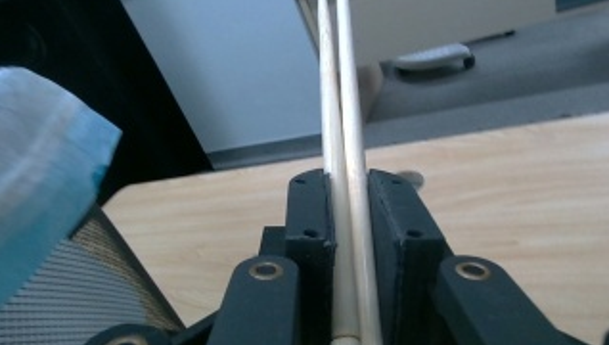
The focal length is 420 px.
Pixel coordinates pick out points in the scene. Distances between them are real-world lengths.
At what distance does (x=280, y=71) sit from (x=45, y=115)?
5.018ft

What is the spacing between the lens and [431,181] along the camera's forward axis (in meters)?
0.46

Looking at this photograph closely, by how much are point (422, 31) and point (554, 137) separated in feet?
3.66

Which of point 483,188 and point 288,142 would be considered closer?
point 483,188

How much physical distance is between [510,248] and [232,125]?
1.72 meters

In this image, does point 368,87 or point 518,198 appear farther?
point 368,87

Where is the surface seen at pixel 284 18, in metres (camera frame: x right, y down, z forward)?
(-0.074, -0.575, 1.561)

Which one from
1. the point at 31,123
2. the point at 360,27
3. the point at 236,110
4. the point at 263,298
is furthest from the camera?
the point at 236,110

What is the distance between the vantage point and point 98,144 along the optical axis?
0.25 m

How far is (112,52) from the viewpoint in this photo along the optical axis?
154.7 cm

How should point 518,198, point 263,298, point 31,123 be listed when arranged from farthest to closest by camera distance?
1. point 518,198
2. point 31,123
3. point 263,298

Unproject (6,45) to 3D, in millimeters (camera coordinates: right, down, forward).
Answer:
(-998, -427, 1403)

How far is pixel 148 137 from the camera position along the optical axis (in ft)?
5.49

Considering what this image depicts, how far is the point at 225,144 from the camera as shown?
2052 millimetres

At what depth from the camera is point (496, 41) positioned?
2.08 meters

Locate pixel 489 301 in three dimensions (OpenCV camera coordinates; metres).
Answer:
(0.028, 0.020, 0.062)

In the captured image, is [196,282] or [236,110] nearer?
[196,282]

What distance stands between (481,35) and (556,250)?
4.118 feet

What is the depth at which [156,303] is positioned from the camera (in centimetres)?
32.1

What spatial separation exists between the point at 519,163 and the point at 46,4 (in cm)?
158.3

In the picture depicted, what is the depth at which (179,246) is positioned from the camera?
555mm

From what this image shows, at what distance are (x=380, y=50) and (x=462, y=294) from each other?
5.166 feet

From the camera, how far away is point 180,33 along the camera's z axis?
1733mm
